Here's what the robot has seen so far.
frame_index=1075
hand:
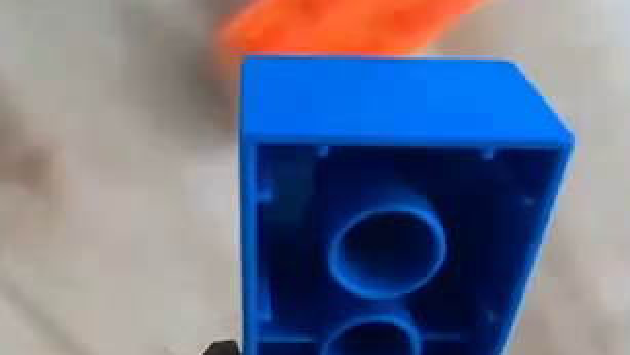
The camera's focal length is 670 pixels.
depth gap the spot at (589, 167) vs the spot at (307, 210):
14 cm
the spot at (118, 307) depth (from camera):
20 cm
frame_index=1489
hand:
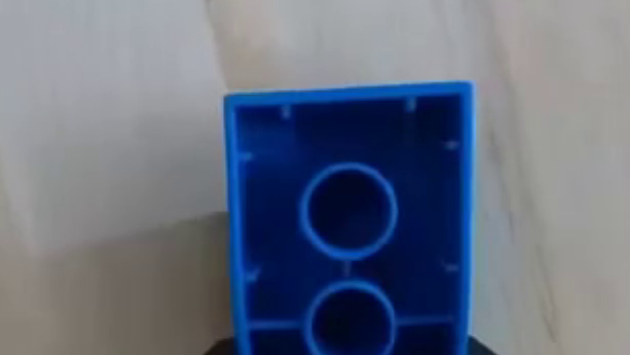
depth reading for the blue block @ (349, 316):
9 cm
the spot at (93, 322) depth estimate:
11 cm
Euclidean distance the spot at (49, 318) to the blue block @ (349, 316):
6 cm
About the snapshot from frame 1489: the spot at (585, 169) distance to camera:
10 cm
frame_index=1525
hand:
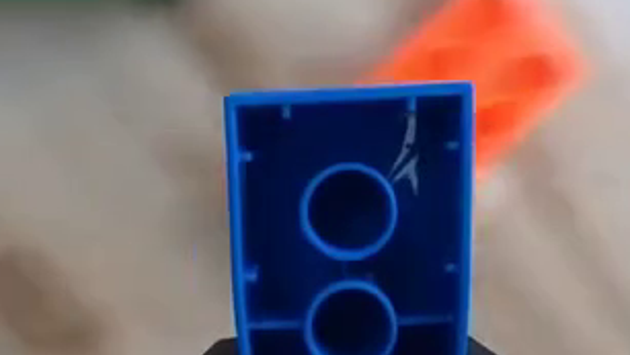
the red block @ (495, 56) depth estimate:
16 cm
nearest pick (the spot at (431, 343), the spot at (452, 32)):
The spot at (431, 343)
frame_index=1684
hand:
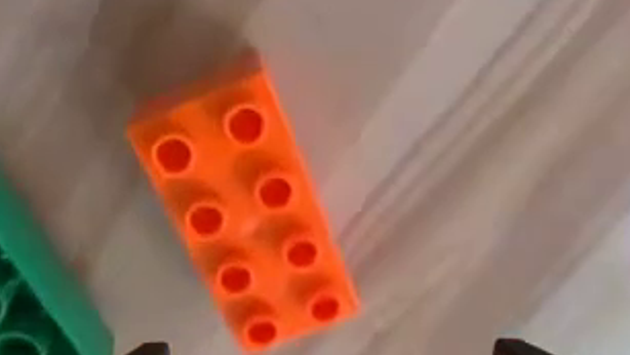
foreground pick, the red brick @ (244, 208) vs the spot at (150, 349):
The spot at (150, 349)
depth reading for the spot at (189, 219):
14 cm
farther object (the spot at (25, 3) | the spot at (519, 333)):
The spot at (519, 333)
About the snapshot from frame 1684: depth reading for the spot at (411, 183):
18 cm
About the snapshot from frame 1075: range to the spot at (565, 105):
21 cm
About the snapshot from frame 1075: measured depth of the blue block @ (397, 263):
8 cm
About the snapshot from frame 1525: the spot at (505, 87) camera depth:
16 cm
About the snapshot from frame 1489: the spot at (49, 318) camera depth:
11 cm
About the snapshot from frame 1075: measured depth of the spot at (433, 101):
7 cm
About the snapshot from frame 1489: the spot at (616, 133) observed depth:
10 cm
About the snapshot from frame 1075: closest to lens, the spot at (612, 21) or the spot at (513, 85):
The spot at (513, 85)
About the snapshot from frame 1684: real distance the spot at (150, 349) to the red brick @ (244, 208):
5 cm
